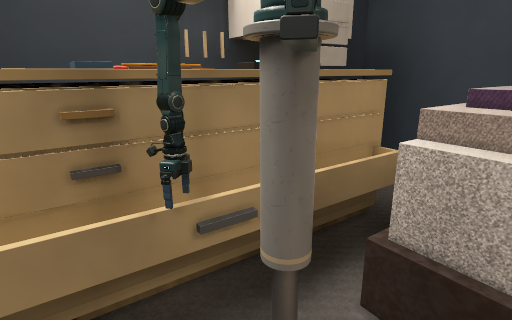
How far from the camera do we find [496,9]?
236.9 cm

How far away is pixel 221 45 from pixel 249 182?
1.363 m

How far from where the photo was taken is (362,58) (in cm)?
335.9

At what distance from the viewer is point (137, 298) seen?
1.183m

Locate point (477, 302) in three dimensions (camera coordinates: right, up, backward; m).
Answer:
(0.580, -0.373, -0.813)

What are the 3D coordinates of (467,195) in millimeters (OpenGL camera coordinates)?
(571, -96, -838)

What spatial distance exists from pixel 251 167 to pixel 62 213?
69.1 cm

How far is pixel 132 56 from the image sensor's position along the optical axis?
2.063 m

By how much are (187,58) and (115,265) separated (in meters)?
1.750

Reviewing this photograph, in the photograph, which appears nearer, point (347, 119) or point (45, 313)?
point (45, 313)

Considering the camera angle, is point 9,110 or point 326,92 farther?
point 326,92

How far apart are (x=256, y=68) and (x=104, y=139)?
61.4 cm

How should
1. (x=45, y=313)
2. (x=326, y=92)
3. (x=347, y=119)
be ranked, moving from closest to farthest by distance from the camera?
(x=45, y=313)
(x=326, y=92)
(x=347, y=119)

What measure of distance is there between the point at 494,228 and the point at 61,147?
3.944ft

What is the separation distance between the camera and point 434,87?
111.29 inches

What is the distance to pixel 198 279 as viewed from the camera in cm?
130.8

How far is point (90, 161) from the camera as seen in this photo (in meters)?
0.955

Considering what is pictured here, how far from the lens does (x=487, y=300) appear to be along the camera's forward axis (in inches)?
31.19

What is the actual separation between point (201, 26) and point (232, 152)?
1.444 metres

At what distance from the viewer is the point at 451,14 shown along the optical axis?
2623mm

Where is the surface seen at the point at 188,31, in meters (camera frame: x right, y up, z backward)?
(-0.486, 0.925, -2.237)

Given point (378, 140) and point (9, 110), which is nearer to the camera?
point (9, 110)

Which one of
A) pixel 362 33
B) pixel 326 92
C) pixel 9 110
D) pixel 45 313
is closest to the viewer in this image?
pixel 9 110
